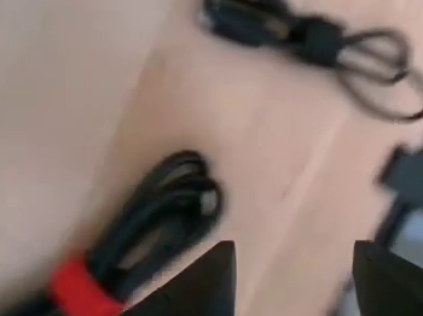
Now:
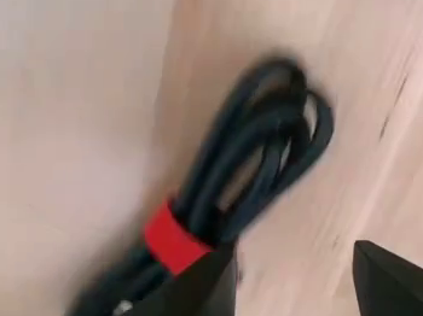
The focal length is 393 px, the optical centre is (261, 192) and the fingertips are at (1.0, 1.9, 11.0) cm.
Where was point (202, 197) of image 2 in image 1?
[110, 253]
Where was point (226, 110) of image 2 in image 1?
[146, 185]
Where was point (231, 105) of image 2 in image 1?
[151, 182]
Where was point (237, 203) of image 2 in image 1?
[140, 261]
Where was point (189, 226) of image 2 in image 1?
[96, 275]
